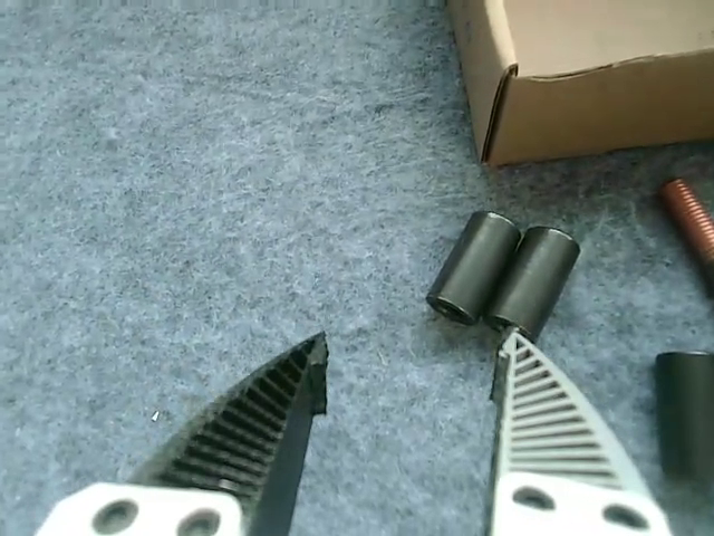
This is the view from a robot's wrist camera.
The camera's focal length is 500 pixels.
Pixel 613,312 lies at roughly 6.4 inches from the camera.
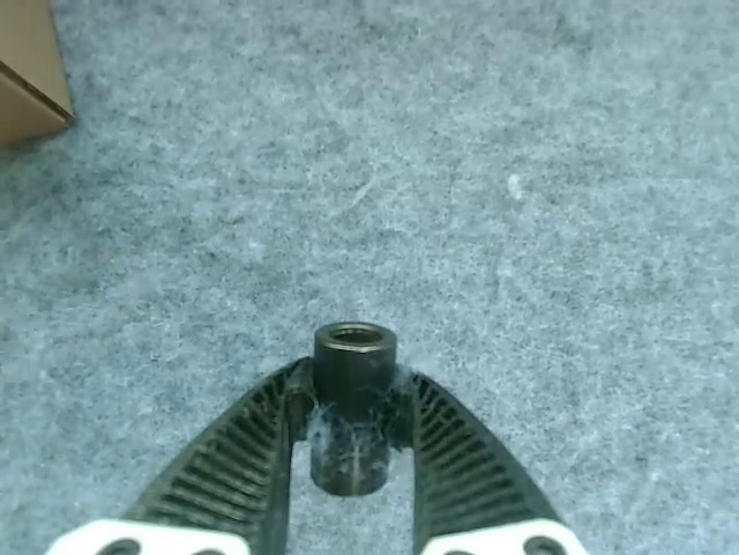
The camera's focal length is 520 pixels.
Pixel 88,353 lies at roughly 7.2 inches from the camera.
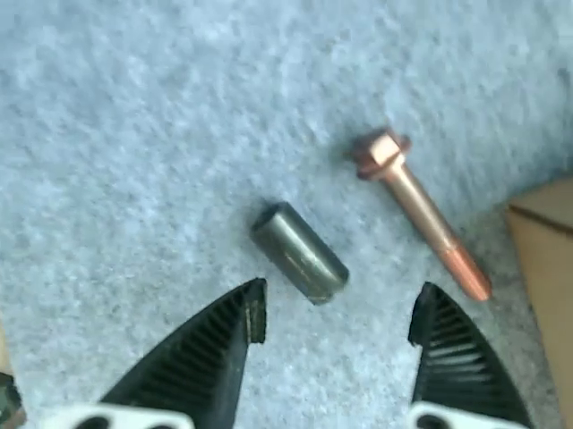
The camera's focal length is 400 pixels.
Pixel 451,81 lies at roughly 5.4 inches from the camera.
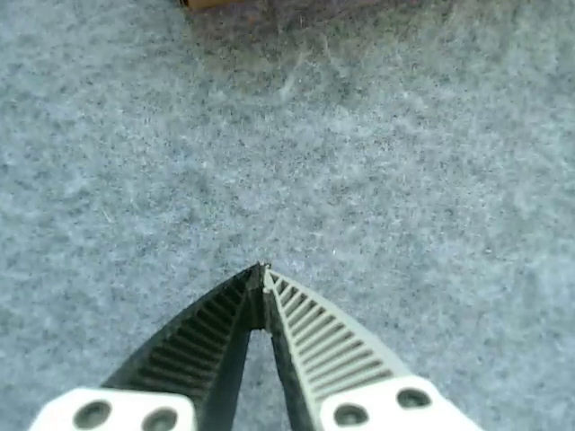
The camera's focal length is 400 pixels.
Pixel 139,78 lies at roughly 5.7 inches from the camera.
